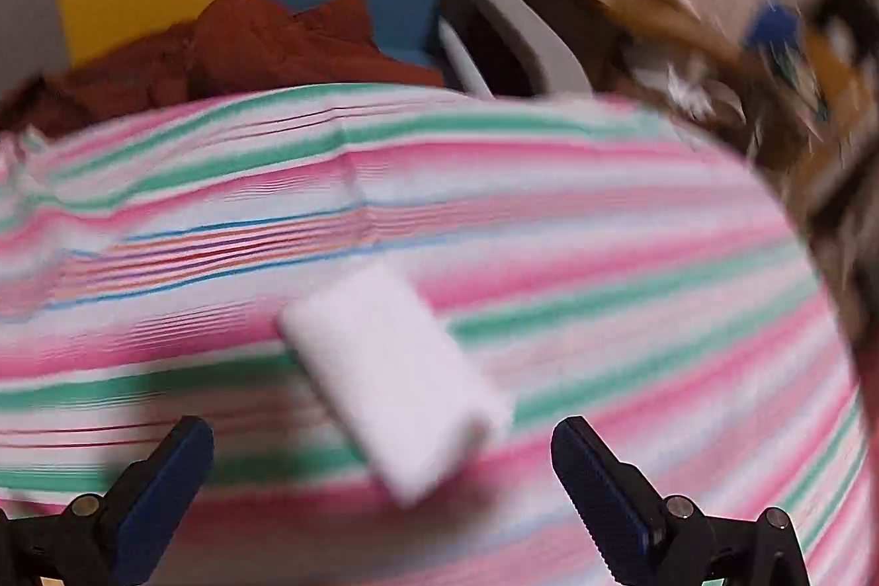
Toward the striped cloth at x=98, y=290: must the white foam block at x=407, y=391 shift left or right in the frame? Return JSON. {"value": "left"}
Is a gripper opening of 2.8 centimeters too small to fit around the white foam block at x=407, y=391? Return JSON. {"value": true}
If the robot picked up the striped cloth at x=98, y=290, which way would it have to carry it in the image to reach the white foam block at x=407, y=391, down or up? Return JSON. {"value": "down"}
